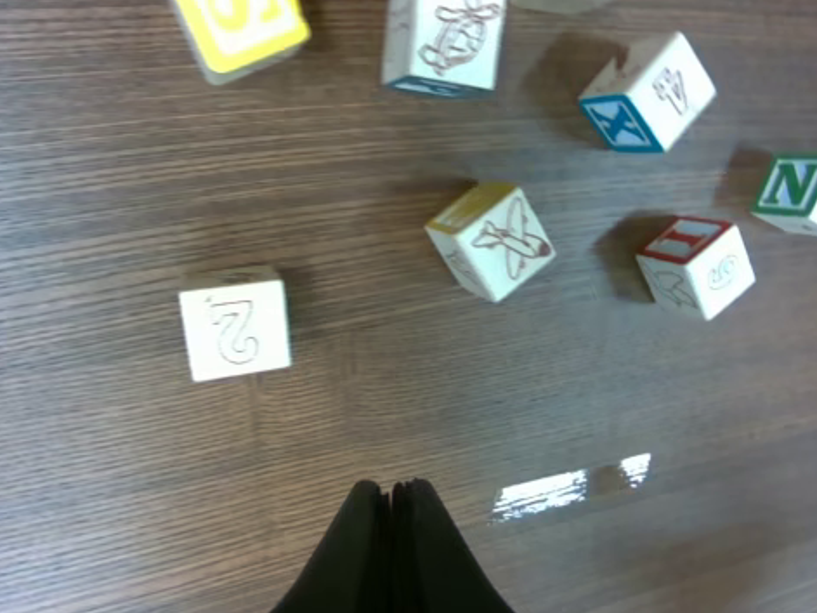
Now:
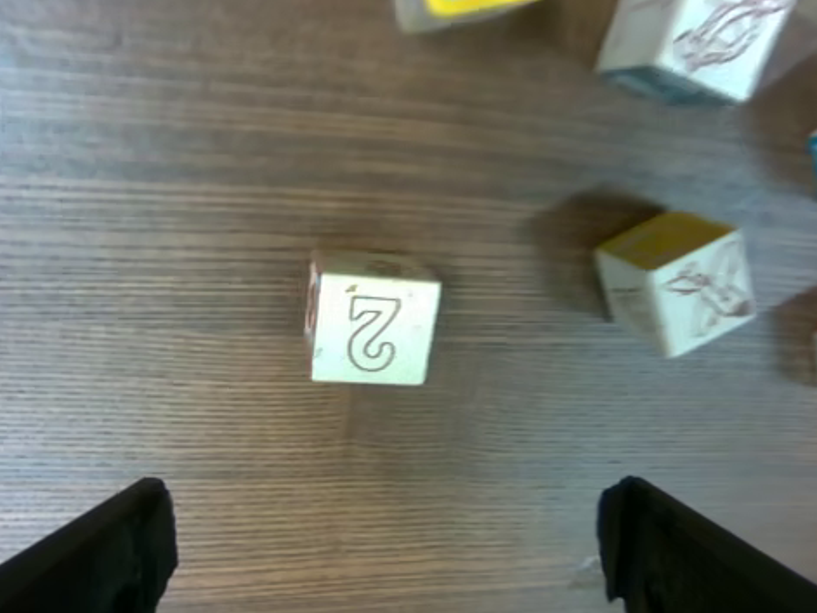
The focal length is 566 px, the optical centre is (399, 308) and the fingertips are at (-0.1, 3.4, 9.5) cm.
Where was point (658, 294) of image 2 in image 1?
[469, 252]
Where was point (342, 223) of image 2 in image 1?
[202, 249]
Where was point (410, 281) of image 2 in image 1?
[256, 283]
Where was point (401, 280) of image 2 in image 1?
[248, 284]
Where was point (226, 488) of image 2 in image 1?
[159, 496]
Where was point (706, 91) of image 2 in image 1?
[463, 86]
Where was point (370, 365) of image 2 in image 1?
[240, 358]
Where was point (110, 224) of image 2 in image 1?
[0, 290]
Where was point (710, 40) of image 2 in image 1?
[447, 49]
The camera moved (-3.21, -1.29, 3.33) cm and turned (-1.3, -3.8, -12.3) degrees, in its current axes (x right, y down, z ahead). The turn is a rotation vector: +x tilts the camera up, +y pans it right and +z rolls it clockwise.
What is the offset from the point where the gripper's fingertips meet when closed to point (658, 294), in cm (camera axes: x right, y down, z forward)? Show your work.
In image 1: (469, 252)
Lens distortion: small
Corrected for the turn = (469, 252) rotated by (1.3, 3.8, 12.3) degrees = (519, 259)
Shift in x = 519 − 658 = -139 px
Pixels from centre = 519 − 399 = 120 px
Depth = (focal length × move right − pixels from centre × move ahead) ÷ shift = (566 × (-3.21) − 120 × 3.33) ÷ (-139) = (-1816.86 − 399.6) ÷ (-139) = -2216.46 ÷ (-139) = 15.9 cm
Right of the camera = (x − centre x) × depth ÷ focal length = (658 − 399) × 15.9 ÷ 566 = 7.3 cm
Down from the camera = (y − centre y) × depth ÷ focal length = (294 − 308) × 15.9 ÷ 566 = -0.4 cm
From the fingertips = (right, down, depth) − fingertips = (7.3, -0.4, 15.9) − (-0.1, 3.4, 9.5) = (7.4, -3.8, 6.4) cm
Between the fingers? no
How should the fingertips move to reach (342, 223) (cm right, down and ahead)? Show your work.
In image 1: (202, 249)
Lens distortion: small
Corrected for the turn = (202, 249) rotated by (1.3, 3.8, 12.3) degrees = (260, 201)
Shift in x = 260 − 342 = -82 px
Pixels from centre = 260 − 399 = -139 px
Depth = (focal length × move right − pixels from centre × move ahead) ÷ shift = (566 × (-3.21) − (-139) × 3.33) ÷ (-82) = (-1816.86 − (-462.87)) ÷ (-82) = -1353.99 ÷ (-82) = 16.5 cm
Right of the camera = (x − centre x) × depth ÷ focal length = (342 − 399) × 16.5 ÷ 566 = -1.7 cm
Down from the camera = (y − centre y) × depth ÷ focal length = (223 − 308) × 16.5 ÷ 566 = -2.5 cm
From the fingertips = (right, down, depth) − fingertips = (-1.7, -2.5, 16.5) − (-0.1, 3.4, 9.5) = (-1.6, -5.9, 7.0) cm
Between the fingers? no
